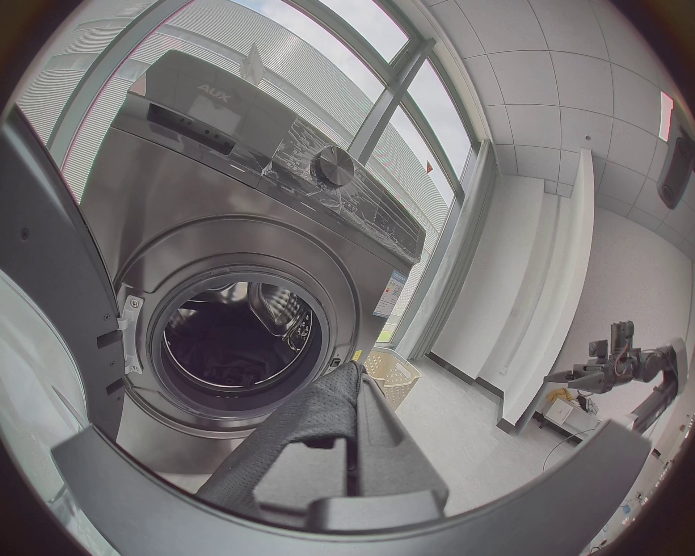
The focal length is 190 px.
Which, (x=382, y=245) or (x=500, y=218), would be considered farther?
(x=500, y=218)

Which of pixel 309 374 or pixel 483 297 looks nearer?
pixel 309 374

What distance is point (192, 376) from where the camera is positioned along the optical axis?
284 mm

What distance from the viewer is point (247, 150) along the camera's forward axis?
0.18 meters

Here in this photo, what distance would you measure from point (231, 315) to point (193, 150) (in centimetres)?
46.5

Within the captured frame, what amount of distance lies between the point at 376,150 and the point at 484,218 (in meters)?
1.85

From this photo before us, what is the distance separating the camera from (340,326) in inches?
14.77

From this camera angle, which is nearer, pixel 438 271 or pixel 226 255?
pixel 226 255

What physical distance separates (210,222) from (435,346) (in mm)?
2642

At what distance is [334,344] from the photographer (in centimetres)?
38.3

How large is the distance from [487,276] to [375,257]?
7.813 ft

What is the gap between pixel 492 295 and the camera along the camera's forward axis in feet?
6.37

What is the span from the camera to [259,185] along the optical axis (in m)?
0.20

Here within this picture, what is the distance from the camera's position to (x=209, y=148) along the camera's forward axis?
0.16 metres

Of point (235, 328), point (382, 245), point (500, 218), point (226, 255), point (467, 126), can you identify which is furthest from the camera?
point (500, 218)

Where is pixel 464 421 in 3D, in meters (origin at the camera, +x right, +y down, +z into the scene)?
(0.878, 1.079, 1.033)

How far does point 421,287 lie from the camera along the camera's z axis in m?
1.98

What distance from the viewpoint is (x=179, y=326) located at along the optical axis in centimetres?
43.0

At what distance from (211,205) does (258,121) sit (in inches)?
4.54

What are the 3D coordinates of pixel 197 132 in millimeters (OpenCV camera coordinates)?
(-167, -161, 141)

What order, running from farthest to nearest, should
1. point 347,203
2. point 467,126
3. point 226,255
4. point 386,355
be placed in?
point 467,126 > point 386,355 > point 347,203 > point 226,255

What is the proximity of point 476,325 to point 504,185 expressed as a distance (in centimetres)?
199.9

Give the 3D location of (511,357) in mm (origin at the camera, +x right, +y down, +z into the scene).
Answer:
(2010, 985, 1725)
